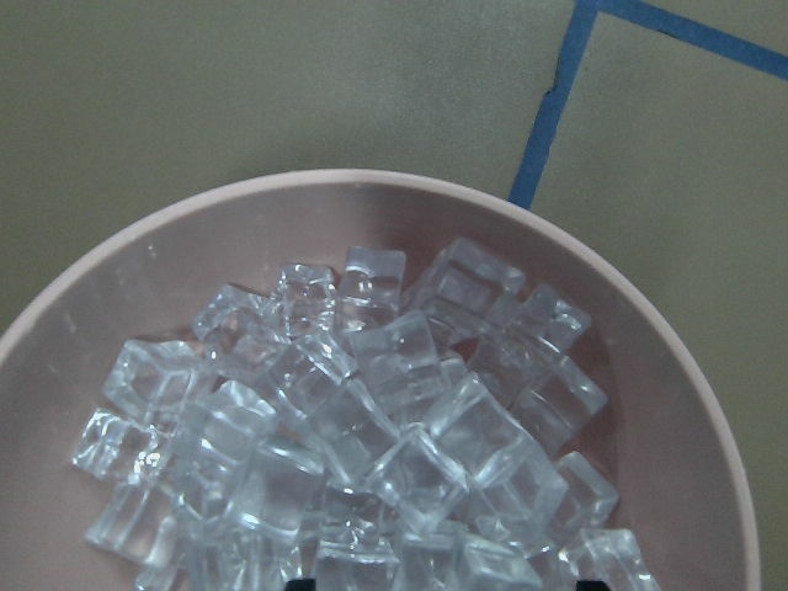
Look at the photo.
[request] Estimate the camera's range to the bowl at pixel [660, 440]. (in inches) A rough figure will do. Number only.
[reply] 6
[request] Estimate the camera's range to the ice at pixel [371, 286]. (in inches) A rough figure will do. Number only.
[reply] 7
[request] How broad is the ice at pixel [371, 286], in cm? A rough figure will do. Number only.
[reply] 2
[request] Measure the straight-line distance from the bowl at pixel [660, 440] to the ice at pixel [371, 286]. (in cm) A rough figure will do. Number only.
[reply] 10
